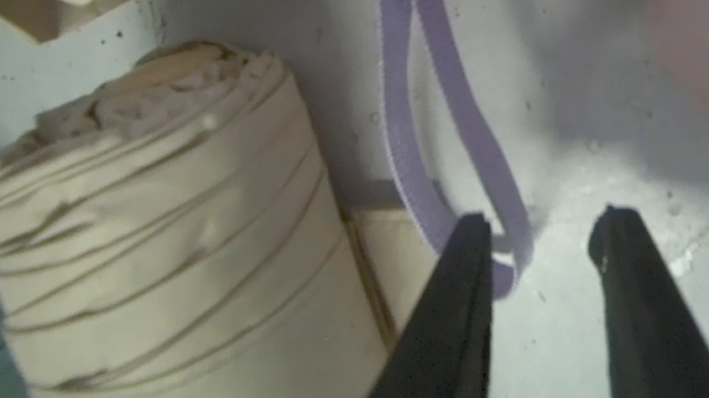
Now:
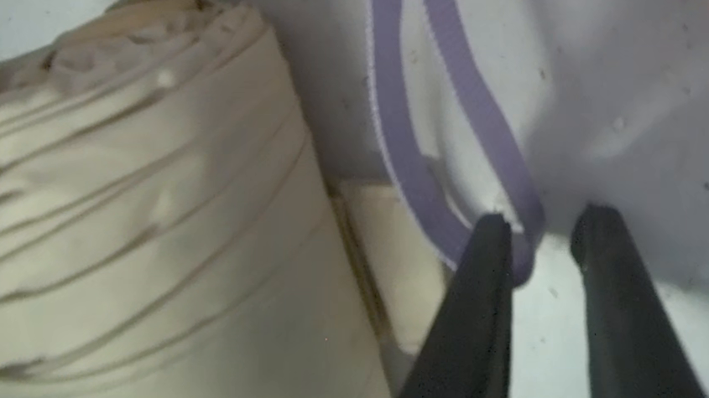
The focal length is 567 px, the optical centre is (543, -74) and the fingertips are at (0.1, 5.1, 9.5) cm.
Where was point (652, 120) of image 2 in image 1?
[621, 141]
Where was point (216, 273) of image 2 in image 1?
[255, 288]
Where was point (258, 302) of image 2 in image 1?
[290, 312]
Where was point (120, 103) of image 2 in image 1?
[172, 144]
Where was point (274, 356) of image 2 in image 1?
[303, 359]
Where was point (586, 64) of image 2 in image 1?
[564, 94]
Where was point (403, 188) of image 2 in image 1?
[412, 208]
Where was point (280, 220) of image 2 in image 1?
[306, 240]
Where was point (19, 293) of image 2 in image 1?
[86, 313]
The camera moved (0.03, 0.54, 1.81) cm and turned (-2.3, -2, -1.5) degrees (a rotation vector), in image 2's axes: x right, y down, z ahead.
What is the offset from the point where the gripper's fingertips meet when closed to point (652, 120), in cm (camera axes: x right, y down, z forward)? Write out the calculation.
Same point in image 1: (621, 141)
Lens distortion: small
Without the rotation = (621, 141) rotated by (2.3, 2, 1.5) degrees = (635, 119)
Parallax in x = 635 - 652 = -17 px
Pixels from centre = 635 - 543 = 92 px
Depth = (focal length * move right - pixels from centre * move ahead) / parallax = (567 * 0.03 - 92 * 1.81) / (-17) = (17.01 - 166.52) / (-17) = -149.51 / (-17) = 8.8 cm
Right of the camera: about 1.7 cm
Down from the camera: about 2.8 cm
From the fingertips = (right, down, depth) - fingertips = (1.7, 2.8, 8.8) - (0.1, 5.1, 9.5) = (1.6, -2.3, -0.7) cm
If I closed now, would that point be between the fingertips? no
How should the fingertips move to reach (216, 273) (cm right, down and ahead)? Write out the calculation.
Same point in image 1: (255, 288)
Lens distortion: small
Without the rotation = (255, 288) rotated by (2.3, 2, 1.5) degrees = (277, 244)
Parallax in x = 277 - 216 = 61 px
Pixels from centre = 277 - 543 = -266 px
Depth = (focal length * move right - pixels from centre * move ahead) / parallax = (567 * 0.03 - (-266) * 1.81) / 61 = (17.01 - (-481.46)) / 61 = 498.47 / 61 = 8.2 cm
Right of the camera: about -4.7 cm
Down from the camera: about 4.7 cm
From the fingertips = (right, down, depth) - fingertips = (-4.7, 4.7, 8.2) - (0.1, 5.1, 9.5) = (-4.8, -0.4, -1.3) cm
If I closed now, would that point be between the fingertips? maybe
